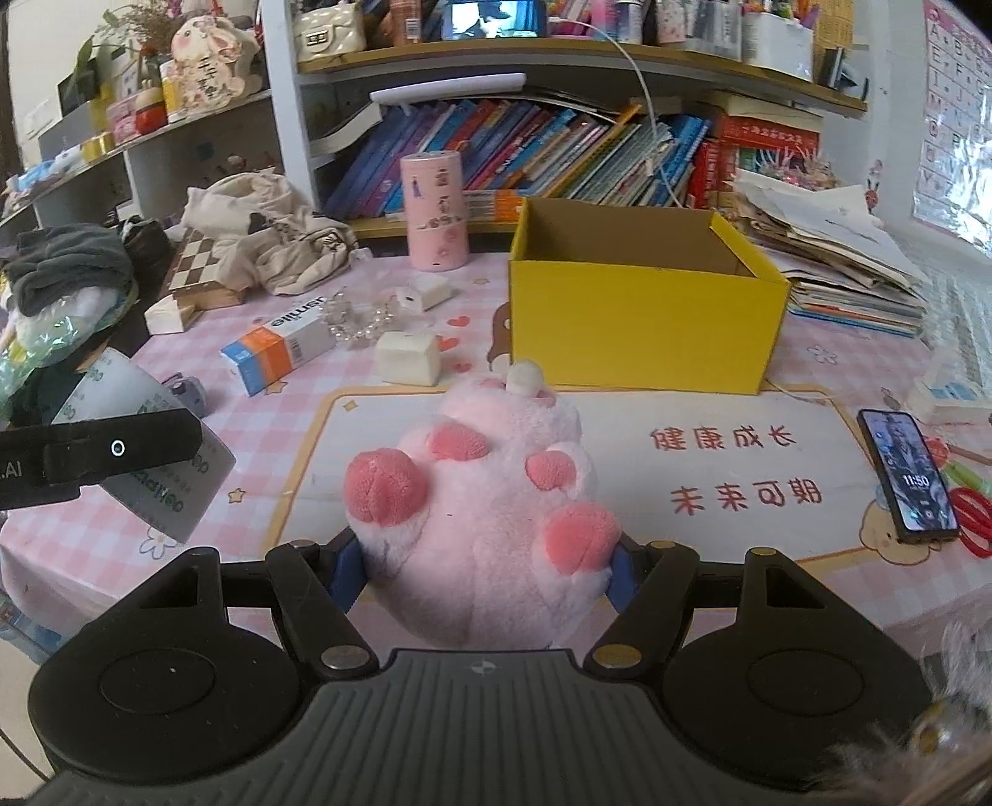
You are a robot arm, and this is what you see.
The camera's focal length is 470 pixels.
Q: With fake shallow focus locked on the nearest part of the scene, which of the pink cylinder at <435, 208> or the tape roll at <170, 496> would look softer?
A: the pink cylinder
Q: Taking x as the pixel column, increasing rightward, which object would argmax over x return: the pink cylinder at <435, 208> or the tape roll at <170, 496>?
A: the pink cylinder
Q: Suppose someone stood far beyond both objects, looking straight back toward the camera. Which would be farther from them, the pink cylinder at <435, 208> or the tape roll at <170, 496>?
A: the tape roll
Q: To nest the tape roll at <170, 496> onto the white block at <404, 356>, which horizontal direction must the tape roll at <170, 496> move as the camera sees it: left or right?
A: right
